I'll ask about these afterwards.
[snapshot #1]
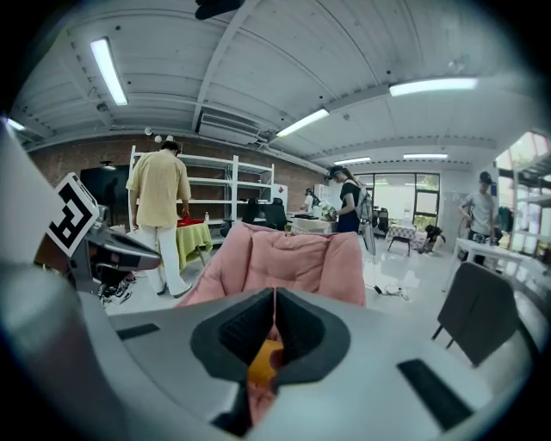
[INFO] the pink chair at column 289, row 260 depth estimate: 1.8 feet.
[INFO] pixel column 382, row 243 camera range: 11.2 feet.
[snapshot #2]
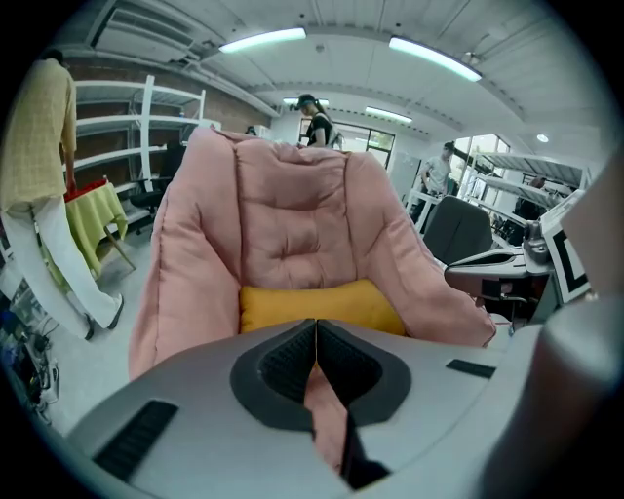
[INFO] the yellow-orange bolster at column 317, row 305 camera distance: 0.9 feet.
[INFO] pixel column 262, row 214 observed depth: 1.3 feet.
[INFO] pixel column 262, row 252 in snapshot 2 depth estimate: 1.2 feet.
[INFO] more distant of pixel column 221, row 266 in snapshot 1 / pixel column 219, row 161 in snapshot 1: Pixel column 219, row 161 in snapshot 1.
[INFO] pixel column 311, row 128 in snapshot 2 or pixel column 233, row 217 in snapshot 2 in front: Pixel column 233, row 217 in snapshot 2.
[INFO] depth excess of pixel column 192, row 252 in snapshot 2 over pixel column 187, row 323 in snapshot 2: 0.2 feet.
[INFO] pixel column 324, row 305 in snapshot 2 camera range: 0.9 feet.
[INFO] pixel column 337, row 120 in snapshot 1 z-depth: 7.2 feet.
